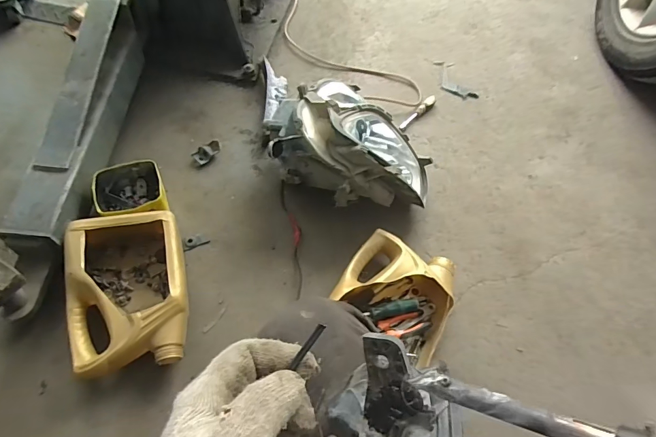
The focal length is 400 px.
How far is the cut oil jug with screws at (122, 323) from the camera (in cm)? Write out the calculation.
Edges: (119, 214), (119, 369)
Actual size ~ 29.0 cm
Size in pixels = 369 - 214 = 155 px
Distance = focal length * actual size / size in pixels = 400 * 29.0 / 155 = 74.8 cm
